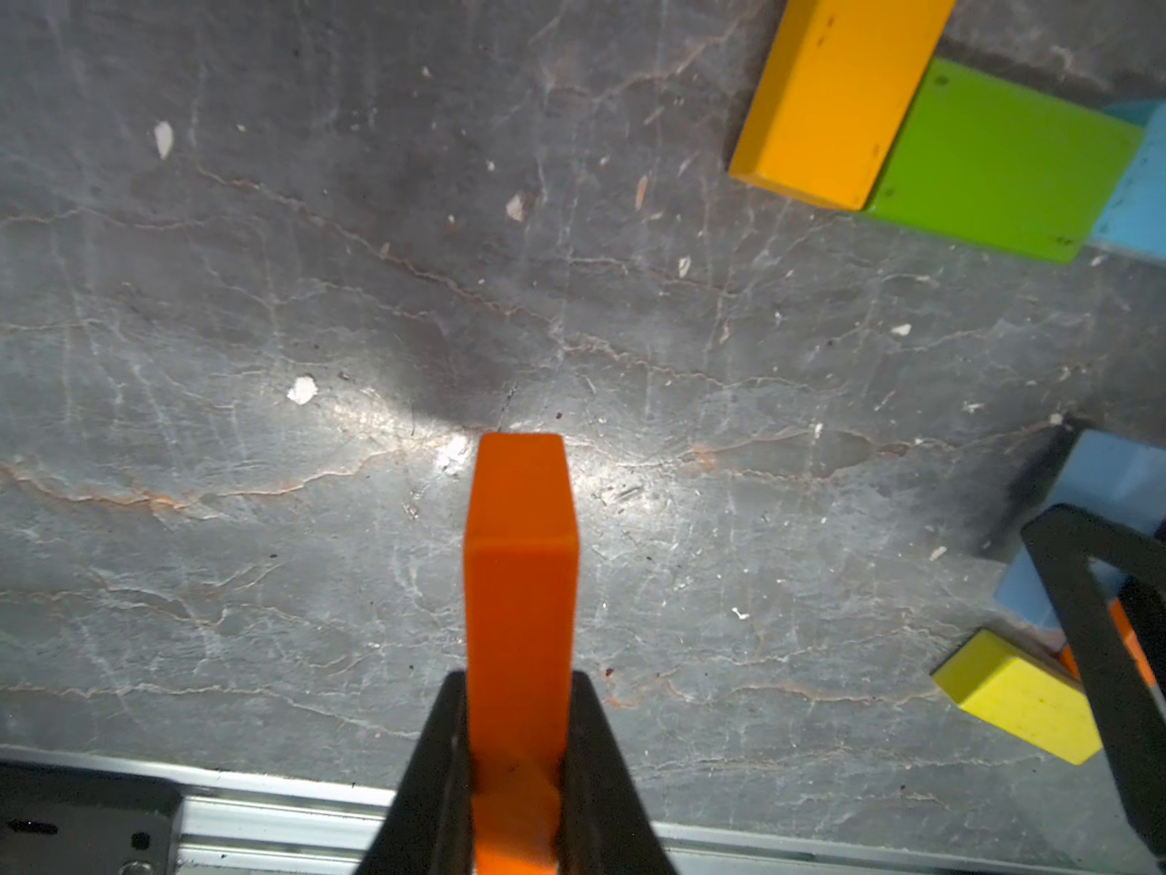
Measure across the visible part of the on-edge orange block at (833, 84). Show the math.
Real size ~ 3.1 cm
Edge pixels: (767, 61), (905, 111)
Apparent size = sqrt((905 - 767)**2 + (111 - 61)**2) = 147 px
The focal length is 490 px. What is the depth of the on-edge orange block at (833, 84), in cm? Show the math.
Depth = focal length * real size / apparent size = 490 * 3.1 / 147 = 10.3 cm
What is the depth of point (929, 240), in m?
0.13
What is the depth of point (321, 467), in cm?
14.1
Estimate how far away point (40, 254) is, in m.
0.11
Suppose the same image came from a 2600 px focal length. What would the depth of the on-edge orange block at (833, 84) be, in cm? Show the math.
Depth = focal length * real size / apparent size = 2600 * 3.1 / 147 = 54.8 cm
